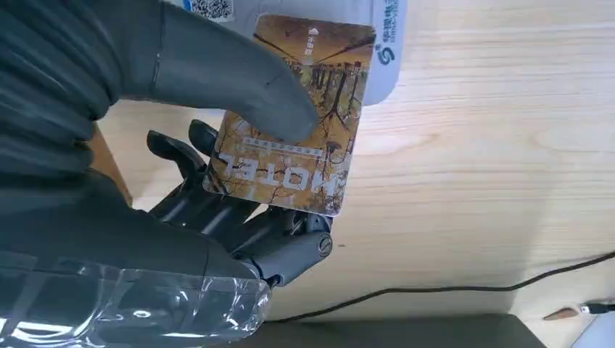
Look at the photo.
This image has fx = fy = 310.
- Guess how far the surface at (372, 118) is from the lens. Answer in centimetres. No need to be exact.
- 26 cm
